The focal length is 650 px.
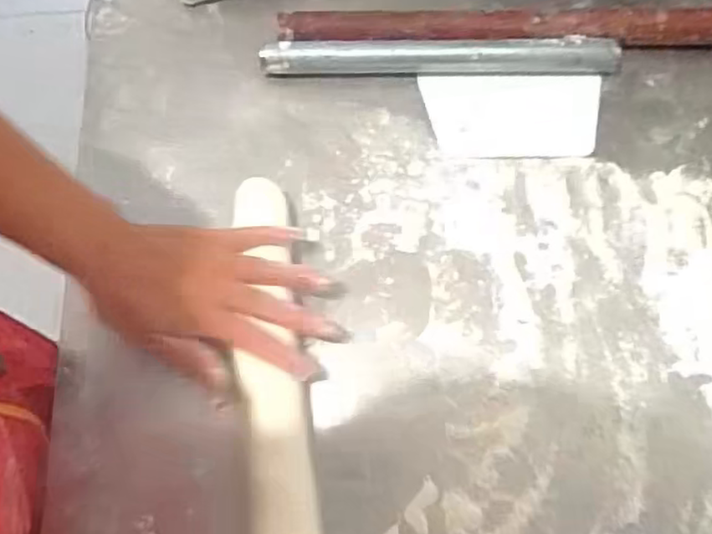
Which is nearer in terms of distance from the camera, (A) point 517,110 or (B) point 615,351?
(B) point 615,351

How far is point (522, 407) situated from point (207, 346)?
21.9 cm

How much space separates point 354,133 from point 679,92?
0.275 m

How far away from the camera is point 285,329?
1.459ft

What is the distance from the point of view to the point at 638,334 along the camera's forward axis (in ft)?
1.566

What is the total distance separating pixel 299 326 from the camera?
44.6 centimetres

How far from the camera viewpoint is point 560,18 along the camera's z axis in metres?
0.539

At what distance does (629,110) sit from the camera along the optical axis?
1.776 feet

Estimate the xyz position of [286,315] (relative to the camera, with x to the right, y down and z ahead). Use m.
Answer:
(-0.048, 0.033, 0.445)

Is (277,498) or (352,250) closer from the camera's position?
(277,498)

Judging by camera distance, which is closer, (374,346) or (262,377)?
(262,377)

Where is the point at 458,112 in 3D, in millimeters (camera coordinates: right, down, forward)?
(85, -129, 542)

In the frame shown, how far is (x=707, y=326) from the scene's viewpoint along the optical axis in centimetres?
47.9

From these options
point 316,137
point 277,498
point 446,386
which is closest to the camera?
point 277,498

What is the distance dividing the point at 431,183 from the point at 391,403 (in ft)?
0.577

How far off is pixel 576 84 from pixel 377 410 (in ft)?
1.028

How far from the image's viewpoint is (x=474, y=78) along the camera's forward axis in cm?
54.9

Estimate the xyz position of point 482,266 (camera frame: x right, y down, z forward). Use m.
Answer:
(0.095, -0.001, 0.498)

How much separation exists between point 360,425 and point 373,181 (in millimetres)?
191

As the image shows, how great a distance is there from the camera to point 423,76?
1.802 feet

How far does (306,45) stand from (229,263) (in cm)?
21.1

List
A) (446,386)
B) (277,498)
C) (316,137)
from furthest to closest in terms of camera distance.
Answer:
(316,137) → (446,386) → (277,498)

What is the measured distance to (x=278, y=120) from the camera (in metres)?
0.544
